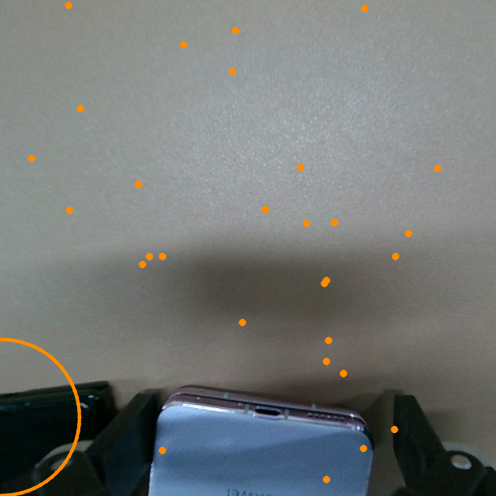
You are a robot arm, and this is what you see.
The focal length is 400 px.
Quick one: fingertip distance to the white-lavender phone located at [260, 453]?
0.032 m

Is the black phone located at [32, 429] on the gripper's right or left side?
left

